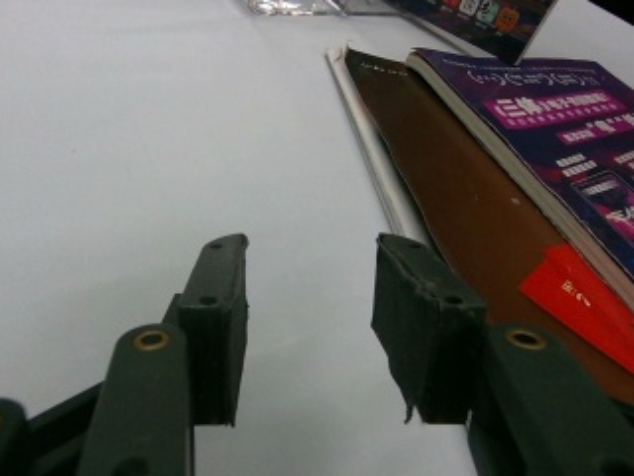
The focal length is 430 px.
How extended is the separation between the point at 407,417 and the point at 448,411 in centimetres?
5.0

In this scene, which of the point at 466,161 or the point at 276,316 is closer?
the point at 276,316

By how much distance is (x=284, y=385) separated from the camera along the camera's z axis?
0.425 ft

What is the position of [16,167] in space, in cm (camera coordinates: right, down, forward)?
(-11.5, -2.7, 15.4)

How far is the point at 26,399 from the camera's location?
10.6 centimetres

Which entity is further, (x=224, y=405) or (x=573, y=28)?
(x=573, y=28)

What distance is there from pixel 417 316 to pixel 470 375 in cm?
1.3

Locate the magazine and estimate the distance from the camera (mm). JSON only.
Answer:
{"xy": [591, 149], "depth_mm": 254}

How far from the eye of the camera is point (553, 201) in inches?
8.29

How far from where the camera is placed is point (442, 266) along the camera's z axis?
0.09 metres

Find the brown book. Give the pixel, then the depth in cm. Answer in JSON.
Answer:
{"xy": [460, 187], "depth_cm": 21.2}

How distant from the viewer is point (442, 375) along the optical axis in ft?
0.25

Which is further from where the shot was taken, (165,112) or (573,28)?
(573,28)

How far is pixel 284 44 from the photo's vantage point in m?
0.28

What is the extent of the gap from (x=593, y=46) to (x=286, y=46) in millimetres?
330

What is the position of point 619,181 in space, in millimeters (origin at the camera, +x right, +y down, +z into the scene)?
(156, -29, 237)

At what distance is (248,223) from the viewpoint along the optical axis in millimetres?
169

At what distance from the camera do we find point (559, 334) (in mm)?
168

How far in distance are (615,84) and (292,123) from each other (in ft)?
0.86
